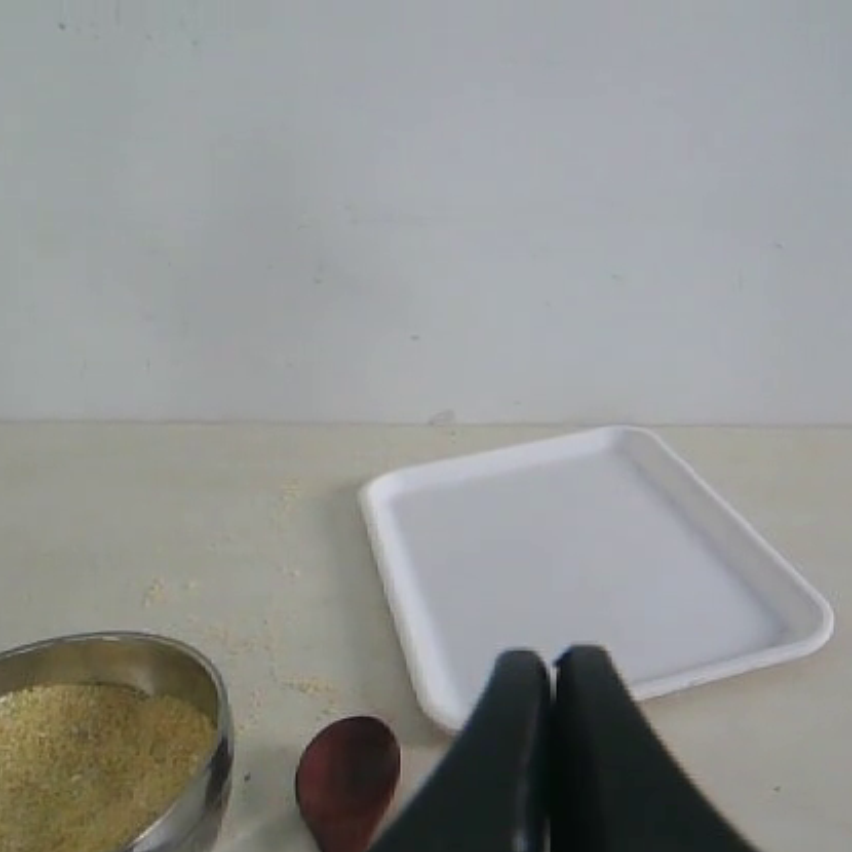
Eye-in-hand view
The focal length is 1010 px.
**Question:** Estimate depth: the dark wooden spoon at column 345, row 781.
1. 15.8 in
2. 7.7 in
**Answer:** 1. 15.8 in

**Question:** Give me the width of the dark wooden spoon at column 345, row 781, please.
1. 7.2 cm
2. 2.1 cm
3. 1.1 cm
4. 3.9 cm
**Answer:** 4. 3.9 cm

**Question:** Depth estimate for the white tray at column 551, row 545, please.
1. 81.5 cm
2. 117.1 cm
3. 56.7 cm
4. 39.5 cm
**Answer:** 3. 56.7 cm

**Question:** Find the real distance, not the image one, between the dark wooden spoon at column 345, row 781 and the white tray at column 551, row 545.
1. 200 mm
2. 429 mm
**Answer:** 1. 200 mm

